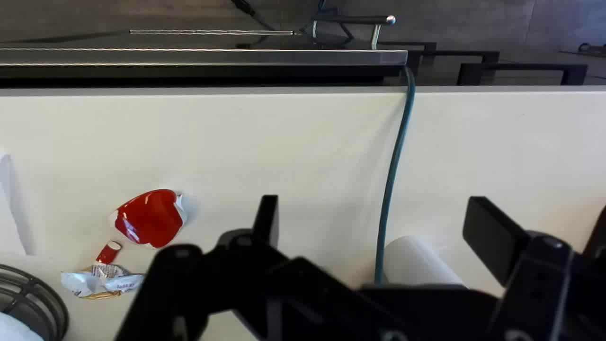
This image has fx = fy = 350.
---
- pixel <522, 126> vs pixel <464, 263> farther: pixel <464, 263>
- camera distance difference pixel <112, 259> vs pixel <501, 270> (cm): 31.1
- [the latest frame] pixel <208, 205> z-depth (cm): 43.3
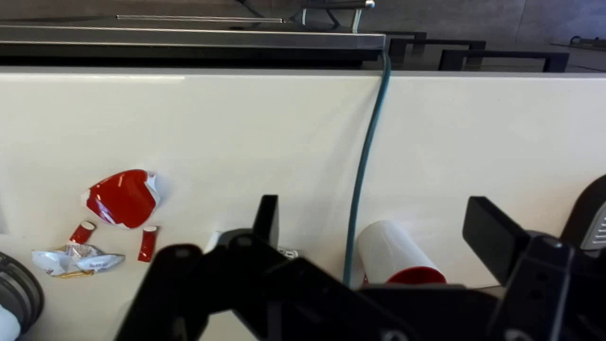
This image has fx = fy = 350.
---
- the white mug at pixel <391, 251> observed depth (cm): 45.0
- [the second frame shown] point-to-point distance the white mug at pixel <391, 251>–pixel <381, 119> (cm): 17.0
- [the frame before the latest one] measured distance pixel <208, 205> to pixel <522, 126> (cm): 41.5
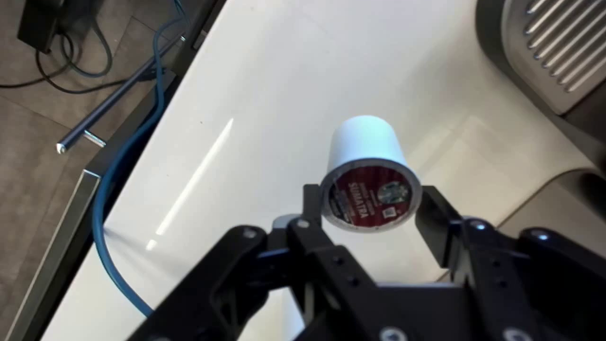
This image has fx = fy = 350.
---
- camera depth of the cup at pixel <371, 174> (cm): 15.6
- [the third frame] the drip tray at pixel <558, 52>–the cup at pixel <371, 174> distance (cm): 19.8
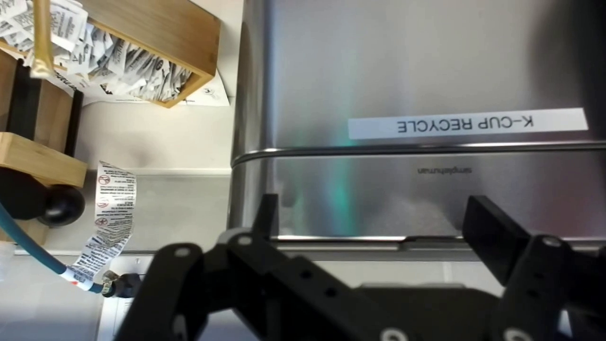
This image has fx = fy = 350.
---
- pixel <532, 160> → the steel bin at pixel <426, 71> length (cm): 7.2
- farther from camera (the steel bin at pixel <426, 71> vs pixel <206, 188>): pixel <206, 188>
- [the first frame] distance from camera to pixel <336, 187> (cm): 44.8
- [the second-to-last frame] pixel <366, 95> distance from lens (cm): 29.6
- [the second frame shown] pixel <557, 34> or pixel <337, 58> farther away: pixel <557, 34>
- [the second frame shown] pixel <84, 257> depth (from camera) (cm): 44.3
